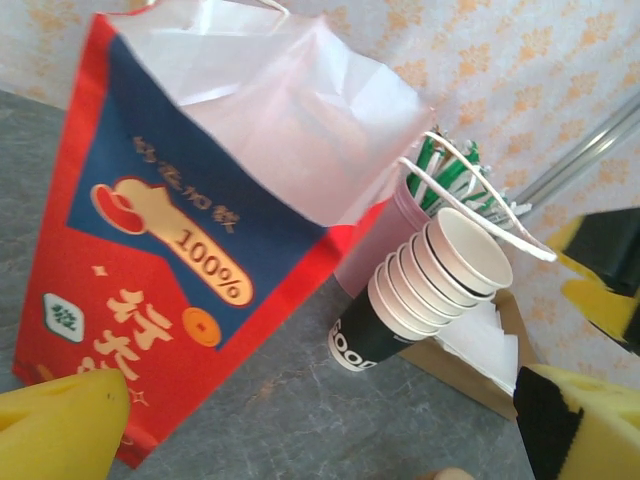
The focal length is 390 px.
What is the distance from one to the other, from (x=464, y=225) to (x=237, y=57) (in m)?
0.255

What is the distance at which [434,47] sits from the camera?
54.1 centimetres

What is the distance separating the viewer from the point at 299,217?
0.116 m

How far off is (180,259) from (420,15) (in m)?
0.493

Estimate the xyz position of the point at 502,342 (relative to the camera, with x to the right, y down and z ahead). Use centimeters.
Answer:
(29.1, 15.8, 60.7)

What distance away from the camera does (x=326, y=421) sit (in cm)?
38.3

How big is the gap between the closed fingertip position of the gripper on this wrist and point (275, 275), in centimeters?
5.5

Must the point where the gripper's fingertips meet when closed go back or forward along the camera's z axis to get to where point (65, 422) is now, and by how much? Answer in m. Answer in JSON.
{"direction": "back", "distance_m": 0.020}

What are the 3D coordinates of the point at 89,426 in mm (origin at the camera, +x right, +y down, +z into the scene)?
(-47, 38, 80)

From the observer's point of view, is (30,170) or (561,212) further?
(561,212)

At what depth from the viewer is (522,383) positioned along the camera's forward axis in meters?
0.090

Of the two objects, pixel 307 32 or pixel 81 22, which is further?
pixel 81 22

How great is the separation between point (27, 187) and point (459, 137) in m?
0.618

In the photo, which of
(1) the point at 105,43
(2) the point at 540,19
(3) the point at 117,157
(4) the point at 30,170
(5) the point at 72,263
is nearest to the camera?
(1) the point at 105,43

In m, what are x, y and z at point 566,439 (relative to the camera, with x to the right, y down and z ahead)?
(0.049, 0.038, 0.075)

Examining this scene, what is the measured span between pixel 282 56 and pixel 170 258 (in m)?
0.178

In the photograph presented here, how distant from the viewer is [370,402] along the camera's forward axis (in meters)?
0.427

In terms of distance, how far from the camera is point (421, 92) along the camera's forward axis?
59.1cm

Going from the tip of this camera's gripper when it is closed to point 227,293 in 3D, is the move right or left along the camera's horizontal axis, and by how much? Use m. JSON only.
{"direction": "left", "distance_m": 0.036}

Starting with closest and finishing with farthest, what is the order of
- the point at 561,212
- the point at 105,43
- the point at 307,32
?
the point at 105,43 → the point at 307,32 → the point at 561,212

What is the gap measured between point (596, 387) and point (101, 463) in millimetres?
104

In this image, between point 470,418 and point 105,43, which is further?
point 470,418

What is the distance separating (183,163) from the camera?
0.128 metres

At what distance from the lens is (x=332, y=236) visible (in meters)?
0.119

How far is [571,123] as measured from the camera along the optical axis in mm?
700

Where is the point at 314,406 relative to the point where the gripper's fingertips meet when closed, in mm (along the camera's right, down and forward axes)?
(-2, 129, 293)

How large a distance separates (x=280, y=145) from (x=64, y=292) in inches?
8.16
